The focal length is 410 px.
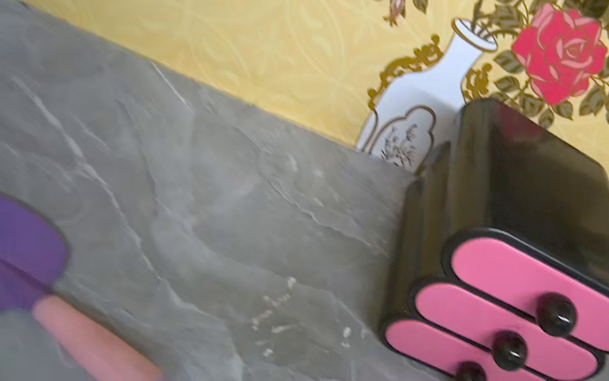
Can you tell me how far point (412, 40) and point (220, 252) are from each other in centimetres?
31.5

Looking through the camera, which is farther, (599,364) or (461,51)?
(461,51)

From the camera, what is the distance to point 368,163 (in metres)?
0.566

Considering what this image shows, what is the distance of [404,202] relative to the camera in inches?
20.43

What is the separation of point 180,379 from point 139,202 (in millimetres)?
160

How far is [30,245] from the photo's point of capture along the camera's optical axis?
36.6 centimetres

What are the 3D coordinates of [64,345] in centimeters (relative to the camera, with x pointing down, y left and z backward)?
(9.7, 15.2, -32.3)

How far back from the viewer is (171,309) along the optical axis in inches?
14.42

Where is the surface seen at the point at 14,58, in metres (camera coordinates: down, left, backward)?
(-0.121, 0.272, -0.491)

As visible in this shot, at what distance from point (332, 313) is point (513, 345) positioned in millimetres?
171

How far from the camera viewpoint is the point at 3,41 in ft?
1.646

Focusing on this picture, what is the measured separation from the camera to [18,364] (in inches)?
12.61

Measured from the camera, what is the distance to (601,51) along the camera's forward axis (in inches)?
17.31

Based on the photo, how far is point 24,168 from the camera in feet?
1.361

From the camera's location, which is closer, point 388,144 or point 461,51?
point 461,51

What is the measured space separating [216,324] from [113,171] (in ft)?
0.567
